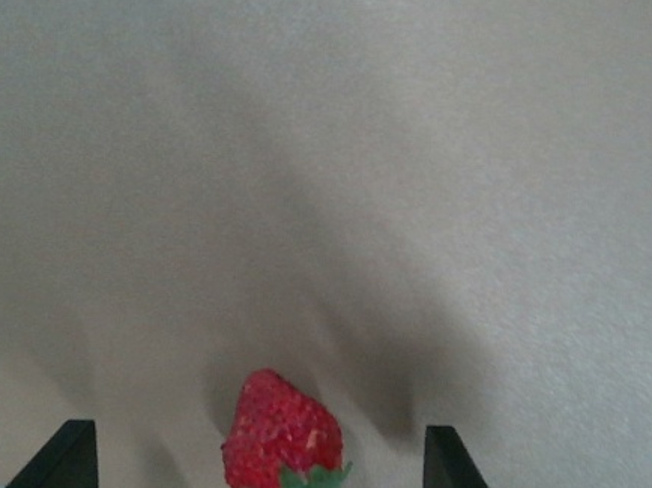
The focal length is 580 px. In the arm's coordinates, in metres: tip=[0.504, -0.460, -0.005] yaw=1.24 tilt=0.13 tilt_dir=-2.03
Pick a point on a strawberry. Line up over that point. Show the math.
Strawberry: pixel (281, 449)
Going straight down, the gripper lands at: (261, 459)
Offset right in the picture: about 0.009 m
Offset up in the picture: about 0.013 m
Picture right, in the arm's axes = (cos(yaw), sin(yaw)) = (cos(1.24), sin(1.24)) = (0.325, 0.946)
Picture up, in the arm's axes = (-sin(yaw), cos(yaw)) = (-0.946, 0.325)
Move = offset right * picture right + offset up * picture up = 0.009 * (0.325, 0.946) + 0.013 * (-0.946, 0.325) = (-0.009, 0.013) m
New position = tip + move = (0.504, -0.460) + (-0.009, 0.013) = (0.495, -0.447) m
Length of the move = sqrt((-0.009)^2 + 0.013^2) = 0.016 m
Already lined up (within 0.02 m)? 0.016 < 0.02, so yes
